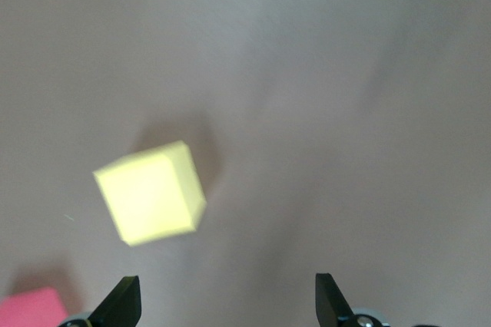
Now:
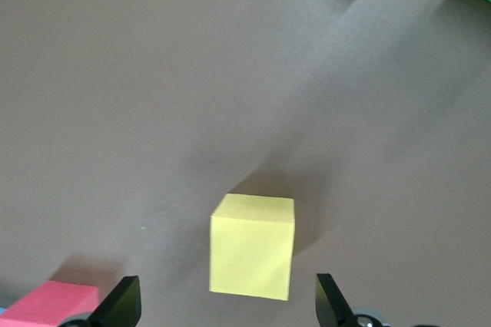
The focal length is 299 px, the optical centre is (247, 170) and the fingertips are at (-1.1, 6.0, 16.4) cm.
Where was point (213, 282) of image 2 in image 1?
[122, 235]
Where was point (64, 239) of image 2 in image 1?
[4, 253]
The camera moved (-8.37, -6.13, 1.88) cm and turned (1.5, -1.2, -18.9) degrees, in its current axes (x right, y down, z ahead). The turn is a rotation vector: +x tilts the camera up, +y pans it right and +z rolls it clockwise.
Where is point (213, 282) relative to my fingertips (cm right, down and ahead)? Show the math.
Match in image 1: (122, 235)
Lens distortion: small
Without the rotation = (122, 235) rotated by (-1.5, 1.2, 18.9) degrees = (113, 200)
Parallax in x = 113 - 213 = -100 px
Pixels from centre = 113 - 247 = -134 px
Depth = (focal length * move right - pixels from centre * move ahead) / parallax = (299 * (-8.37) - (-134) * 1.88) / (-100) = (-2502.63 - (-251.92)) / (-100) = -2250.71 / (-100) = 22.5 cm
Right of the camera = (x - centre x) * depth / focal length = (213 - 247) * 22.5 / 299 = -2.6 cm
Down from the camera = (y - centre y) * depth / focal length = (282 - 170) * 22.5 / 299 = 8.4 cm
Offset = (right, down, depth) - fingertips = (-2.6, 8.4, 22.5) - (-1.1, 6.0, 16.4) = (-1.5, 2.4, 6.1) cm
Between the fingers? no
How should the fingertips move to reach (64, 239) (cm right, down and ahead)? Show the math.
Match in image 1: (4, 253)
Lens distortion: small
Without the rotation = (4, 253) rotated by (-1.5, 1.2, 18.9) degrees = (-2, 178)
Parallax in x = -2 - 64 = -66 px
Pixels from centre = -2 - 247 = -249 px
Depth = (focal length * move right - pixels from centre * move ahead) / parallax = (299 * (-8.37) - (-249) * 1.88) / (-66) = (-2502.63 - (-468.12)) / (-66) = -2034.51 / (-66) = 30.8 cm
Right of the camera: about -19.1 cm
Down from the camera: about 7.1 cm
Offset = (right, down, depth) - fingertips = (-19.1, 7.1, 30.8) - (-1.1, 6.0, 16.4) = (-18.0, 1.1, 14.4) cm
Between the fingers? no
